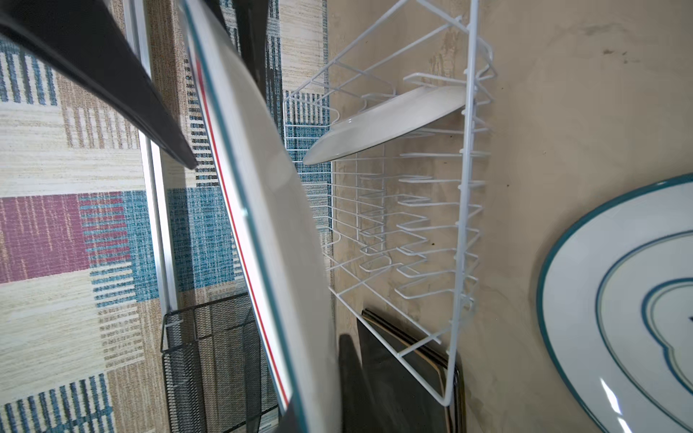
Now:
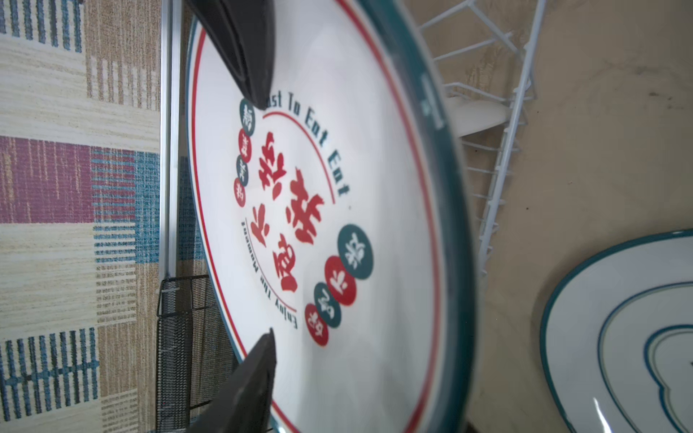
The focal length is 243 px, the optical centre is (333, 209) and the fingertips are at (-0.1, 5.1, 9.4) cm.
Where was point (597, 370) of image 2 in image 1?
[598, 336]
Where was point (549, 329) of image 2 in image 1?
[544, 301]
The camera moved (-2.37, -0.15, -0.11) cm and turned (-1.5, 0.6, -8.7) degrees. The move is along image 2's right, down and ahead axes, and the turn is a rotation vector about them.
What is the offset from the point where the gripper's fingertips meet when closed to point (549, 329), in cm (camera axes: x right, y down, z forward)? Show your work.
Same point in image 1: (544, 301)
Lens distortion: small
Without the rotation = (544, 301) rotated by (1.5, -0.6, 8.7) degrees = (522, 323)
Parallax in x = 522 - 549 = -27 px
Pixels from centre = 522 - 333 = 189 px
Depth = (focal length × move right - pixels from centre × move ahead) / parallax = (243 × (-2.37) - 189 × (-0.11)) / (-27) = (-575.91 - (-20.79)) / (-27) = -555.12 / (-27) = 20.6 cm
Right of the camera ≈ 18.4 cm
Down from the camera ≈ 9.6 cm
From the fingertips = (right, down, depth) - fingertips = (18.4, 9.6, 20.6) - (-0.1, 5.1, 9.4) = (18.5, 4.5, 11.2) cm
If I closed now, would that point be between the fingertips? no
